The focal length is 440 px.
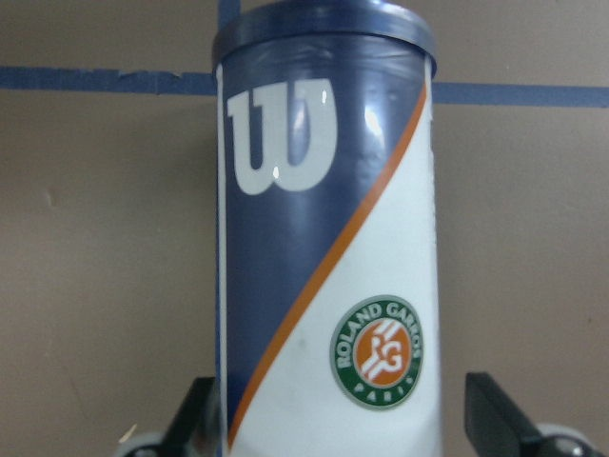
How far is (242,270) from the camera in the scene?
12.4cm

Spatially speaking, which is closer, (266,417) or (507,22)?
(266,417)

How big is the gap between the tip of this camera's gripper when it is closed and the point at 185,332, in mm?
70

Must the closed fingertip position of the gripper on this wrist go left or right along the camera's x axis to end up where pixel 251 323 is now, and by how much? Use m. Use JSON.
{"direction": "left", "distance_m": 0.027}

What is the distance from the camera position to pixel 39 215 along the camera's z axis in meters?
0.185

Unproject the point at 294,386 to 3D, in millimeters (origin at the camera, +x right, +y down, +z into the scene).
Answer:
(-3, 41, 116)

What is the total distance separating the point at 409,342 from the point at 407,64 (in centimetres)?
7.9

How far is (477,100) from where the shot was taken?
0.663 feet

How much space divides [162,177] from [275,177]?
0.089 meters

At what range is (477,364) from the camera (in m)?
0.197

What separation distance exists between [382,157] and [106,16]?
0.147m

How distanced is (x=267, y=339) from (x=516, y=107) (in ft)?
0.530

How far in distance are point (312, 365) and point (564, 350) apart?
0.145 meters

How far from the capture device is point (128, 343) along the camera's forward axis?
0.609ft

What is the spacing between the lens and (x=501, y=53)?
204 millimetres

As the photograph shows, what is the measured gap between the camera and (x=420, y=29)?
128 millimetres

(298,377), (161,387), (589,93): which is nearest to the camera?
(298,377)

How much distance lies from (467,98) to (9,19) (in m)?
0.204

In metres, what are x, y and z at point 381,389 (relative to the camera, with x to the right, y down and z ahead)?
(0.020, 0.043, 0.119)

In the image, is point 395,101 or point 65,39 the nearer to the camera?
point 395,101

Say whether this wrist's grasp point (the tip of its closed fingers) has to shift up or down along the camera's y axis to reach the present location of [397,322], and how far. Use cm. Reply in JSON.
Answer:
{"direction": "up", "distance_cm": 3.2}

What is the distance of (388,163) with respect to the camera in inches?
4.80

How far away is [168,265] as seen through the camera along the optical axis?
0.188 metres

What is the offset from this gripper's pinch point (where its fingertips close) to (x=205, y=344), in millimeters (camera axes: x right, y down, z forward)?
(-55, -9, 28)

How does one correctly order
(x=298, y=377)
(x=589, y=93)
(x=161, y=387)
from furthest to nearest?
1. (x=589, y=93)
2. (x=161, y=387)
3. (x=298, y=377)

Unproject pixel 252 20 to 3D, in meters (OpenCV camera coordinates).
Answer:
(-0.015, -0.058, 0.123)
